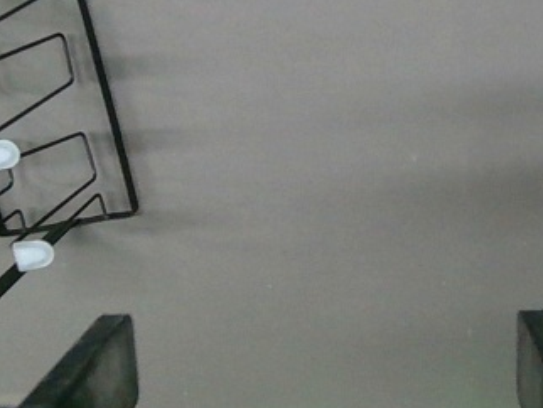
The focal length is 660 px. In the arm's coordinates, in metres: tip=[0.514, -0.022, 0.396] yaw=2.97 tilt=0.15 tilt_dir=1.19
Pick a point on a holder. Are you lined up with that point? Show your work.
Holder: pixel (10, 152)
Going straight down, the gripper lands at: (372, 69)
Gap right in the image: about -0.274 m
Gap up in the image: about -0.045 m
Image right, in the arm's axes = (cos(yaw), sin(yaw)) = (cos(2.97), sin(2.97)) = (-0.985, 0.171)
Image up, in the arm's axes = (-sin(yaw), cos(yaw)) = (-0.171, -0.985)
Move = gap right * image right + gap up * image up = -0.274 * (-0.985, 0.171) + (-0.045) * (-0.171, -0.985) = (0.278, -0.003) m
Target = tip + move = (0.514, -0.022) + (0.278, -0.003) = (0.792, -0.025) m
Distance to move = sqrt(0.278^2 + (-0.003)^2) = 0.278 m
Lined up (within 0.02 m)? 0.278 >= 0.02, so no
